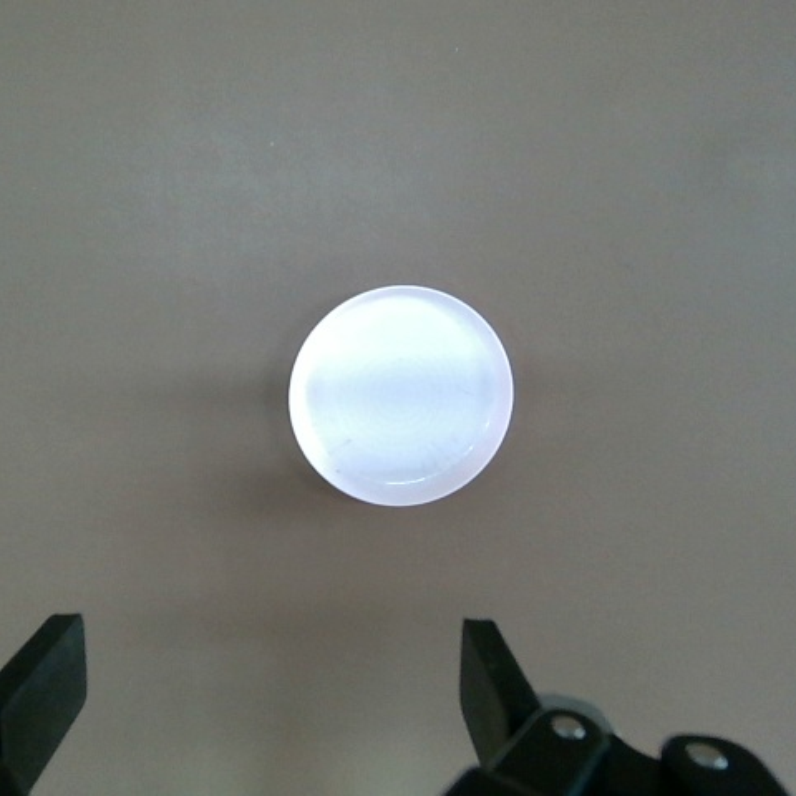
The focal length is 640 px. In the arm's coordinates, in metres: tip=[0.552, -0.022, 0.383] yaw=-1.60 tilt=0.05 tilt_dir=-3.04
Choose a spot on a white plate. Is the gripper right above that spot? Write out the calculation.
White plate: pixel (400, 397)
Spot straight below the gripper: (300, 398)
Offset right in the image ≈ 0.085 m
Offset up in the image ≈ -0.002 m
Image right, in the arm's axes = (cos(yaw), sin(yaw)) = (cos(-1.60), sin(-1.60)) = (-0.029, -1.000)
Image up, in the arm's axes = (-sin(yaw), cos(yaw)) = (1.000, -0.029)
Move = offset right * image right + offset up * image up = 0.085 * (-0.029, -1.000) + (-0.002) * (1.000, -0.029) = (-0.004, -0.085) m
Goal = tip + move = (0.552, -0.022) + (-0.004, -0.085) = (0.548, -0.107) m
Distance to move = sqrt((-0.004)^2 + (-0.085)^2) = 0.085 m
Lined up (within 0.02 m)? 0.085 >= 0.02, so no
